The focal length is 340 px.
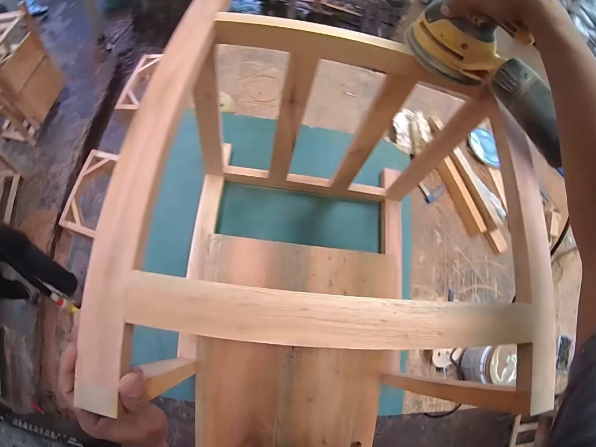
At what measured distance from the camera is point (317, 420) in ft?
1.956

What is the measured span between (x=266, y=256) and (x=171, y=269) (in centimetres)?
21.4

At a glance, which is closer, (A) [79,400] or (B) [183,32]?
(A) [79,400]

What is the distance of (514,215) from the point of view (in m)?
0.324

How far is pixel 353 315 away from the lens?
0.812 ft

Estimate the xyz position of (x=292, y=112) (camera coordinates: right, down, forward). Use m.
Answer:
(-0.011, -0.171, 0.499)

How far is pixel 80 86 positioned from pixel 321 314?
7.756ft

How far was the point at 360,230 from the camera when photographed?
2.477 feet

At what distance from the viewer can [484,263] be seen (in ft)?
2.702

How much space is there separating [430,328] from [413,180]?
46.9 centimetres

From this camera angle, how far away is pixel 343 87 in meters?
0.917

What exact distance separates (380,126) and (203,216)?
0.395 meters

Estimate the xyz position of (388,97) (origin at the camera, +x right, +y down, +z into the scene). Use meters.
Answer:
(0.127, -0.180, 0.444)

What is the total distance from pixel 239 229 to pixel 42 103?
5.847ft

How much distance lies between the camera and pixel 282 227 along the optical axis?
28.75 inches

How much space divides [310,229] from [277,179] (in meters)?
0.130

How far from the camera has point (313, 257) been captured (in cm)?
63.8

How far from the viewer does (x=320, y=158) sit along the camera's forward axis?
2.707 feet

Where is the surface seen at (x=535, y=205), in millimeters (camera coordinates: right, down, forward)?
(270, -21, 315)
